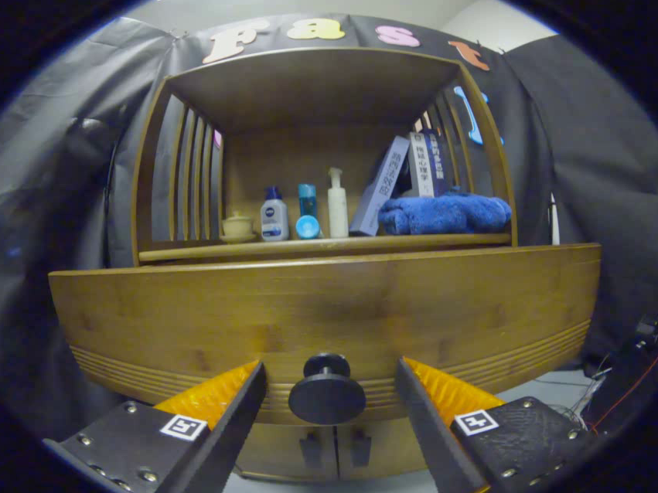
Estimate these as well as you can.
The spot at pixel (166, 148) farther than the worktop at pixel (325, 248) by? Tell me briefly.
The gap is 13.7 in.

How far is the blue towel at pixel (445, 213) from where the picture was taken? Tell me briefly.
11.5 in.

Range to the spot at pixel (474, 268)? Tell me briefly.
Estimated at 5.5 in.

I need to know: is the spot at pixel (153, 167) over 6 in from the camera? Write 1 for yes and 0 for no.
1

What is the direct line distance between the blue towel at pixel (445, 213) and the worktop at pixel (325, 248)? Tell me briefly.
approx 6.2 in

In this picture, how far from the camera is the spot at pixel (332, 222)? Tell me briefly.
About 23.1 in from the camera.

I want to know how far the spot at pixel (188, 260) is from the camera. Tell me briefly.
I'd estimate 12.2 in.

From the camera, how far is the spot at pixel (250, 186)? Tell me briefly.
Looks like 25.3 in.

